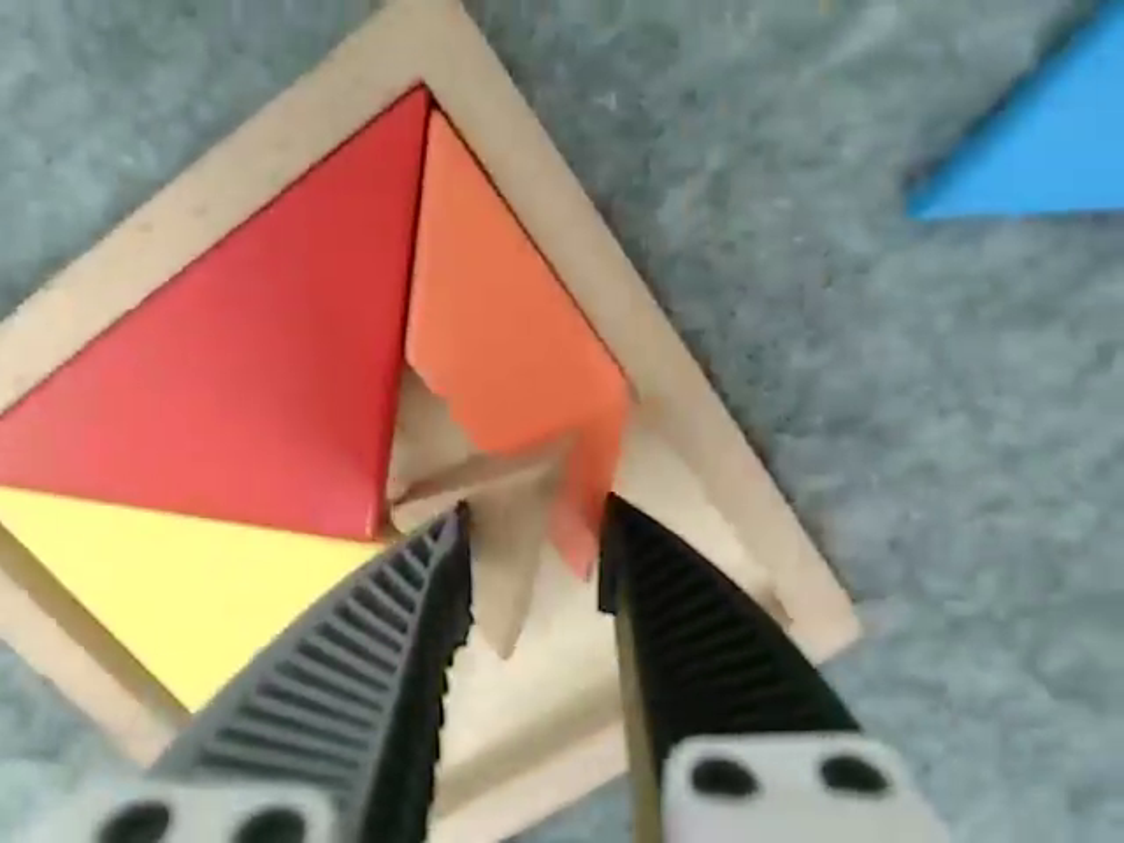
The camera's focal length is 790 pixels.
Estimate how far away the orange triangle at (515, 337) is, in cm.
12.4
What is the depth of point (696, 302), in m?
0.126
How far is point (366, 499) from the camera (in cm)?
12.6
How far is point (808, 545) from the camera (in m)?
0.136
